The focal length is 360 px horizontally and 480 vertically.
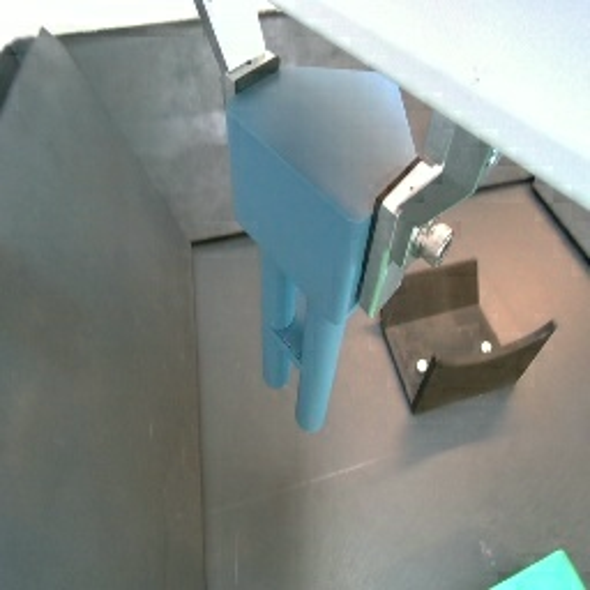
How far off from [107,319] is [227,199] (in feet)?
0.67

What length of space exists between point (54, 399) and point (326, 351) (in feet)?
0.64

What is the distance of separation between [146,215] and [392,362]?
302mm

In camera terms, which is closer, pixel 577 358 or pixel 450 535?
pixel 450 535

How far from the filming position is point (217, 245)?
47.1 cm

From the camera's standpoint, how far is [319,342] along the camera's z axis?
0.587 ft

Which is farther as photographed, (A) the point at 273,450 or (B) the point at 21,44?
(B) the point at 21,44

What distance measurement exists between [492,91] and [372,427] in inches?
12.31

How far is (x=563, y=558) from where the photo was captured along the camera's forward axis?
252 mm

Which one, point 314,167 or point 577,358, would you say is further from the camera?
point 577,358

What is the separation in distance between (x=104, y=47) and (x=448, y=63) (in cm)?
47.9

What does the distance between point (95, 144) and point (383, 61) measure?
40.3 cm

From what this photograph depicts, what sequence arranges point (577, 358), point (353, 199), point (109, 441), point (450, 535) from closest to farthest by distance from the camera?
point (353, 199) < point (109, 441) < point (450, 535) < point (577, 358)

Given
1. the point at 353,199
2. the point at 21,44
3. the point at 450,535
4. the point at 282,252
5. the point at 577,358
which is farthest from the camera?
the point at 21,44

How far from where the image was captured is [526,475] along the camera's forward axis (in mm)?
329

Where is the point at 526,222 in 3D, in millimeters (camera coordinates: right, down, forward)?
(332, -79, 497)

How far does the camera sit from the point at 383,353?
1.288 ft

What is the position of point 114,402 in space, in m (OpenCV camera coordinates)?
(-0.137, 0.062, 0.283)

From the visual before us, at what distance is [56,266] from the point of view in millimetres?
292

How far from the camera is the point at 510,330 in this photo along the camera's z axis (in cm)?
40.8

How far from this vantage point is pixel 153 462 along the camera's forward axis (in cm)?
28.8

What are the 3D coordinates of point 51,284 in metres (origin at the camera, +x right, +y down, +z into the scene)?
(-0.187, -0.008, 0.283)

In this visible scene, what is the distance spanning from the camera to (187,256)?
44.3cm
